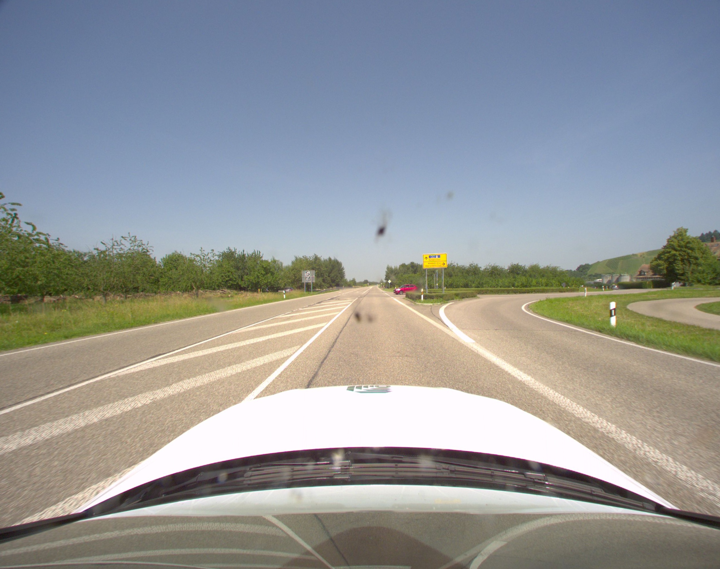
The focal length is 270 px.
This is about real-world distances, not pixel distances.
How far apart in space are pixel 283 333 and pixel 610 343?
901 cm

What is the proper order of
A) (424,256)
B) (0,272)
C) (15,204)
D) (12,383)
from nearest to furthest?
1. (12,383)
2. (0,272)
3. (15,204)
4. (424,256)

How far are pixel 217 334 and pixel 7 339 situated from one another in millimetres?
5242

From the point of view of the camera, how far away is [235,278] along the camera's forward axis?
4591 centimetres

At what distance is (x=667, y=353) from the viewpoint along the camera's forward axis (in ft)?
18.8

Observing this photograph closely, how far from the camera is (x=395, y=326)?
32.4ft

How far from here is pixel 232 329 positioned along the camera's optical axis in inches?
377

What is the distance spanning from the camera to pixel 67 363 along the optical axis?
18.5 ft

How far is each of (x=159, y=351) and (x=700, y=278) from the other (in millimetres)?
84876

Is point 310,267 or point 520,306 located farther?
point 310,267

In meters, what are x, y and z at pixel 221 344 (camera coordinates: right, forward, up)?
(-3.85, 7.24, -1.63)

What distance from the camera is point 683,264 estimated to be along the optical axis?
191 ft

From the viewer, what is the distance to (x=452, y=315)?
42.6 feet

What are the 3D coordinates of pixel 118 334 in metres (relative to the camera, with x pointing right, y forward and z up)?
(-8.24, 9.01, -1.71)

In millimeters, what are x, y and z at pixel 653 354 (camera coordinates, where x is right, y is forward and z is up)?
(5954, 5565, -1463)

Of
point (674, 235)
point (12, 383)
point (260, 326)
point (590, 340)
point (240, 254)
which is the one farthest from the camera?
point (674, 235)

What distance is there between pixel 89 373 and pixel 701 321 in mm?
20890

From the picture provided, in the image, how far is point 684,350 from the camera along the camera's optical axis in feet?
19.0

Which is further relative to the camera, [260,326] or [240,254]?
[240,254]

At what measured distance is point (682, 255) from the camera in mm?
58331

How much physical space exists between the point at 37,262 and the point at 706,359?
2640 centimetres

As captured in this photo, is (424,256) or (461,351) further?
(424,256)

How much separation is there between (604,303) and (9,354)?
29.9m
